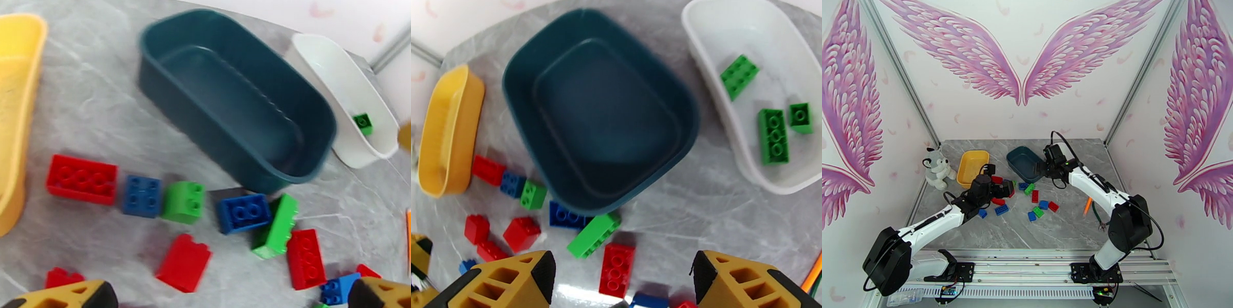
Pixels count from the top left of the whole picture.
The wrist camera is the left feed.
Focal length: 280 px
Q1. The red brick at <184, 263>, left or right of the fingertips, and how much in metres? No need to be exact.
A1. left by 0.04 meters

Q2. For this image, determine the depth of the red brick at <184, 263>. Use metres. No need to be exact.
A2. 0.21 meters

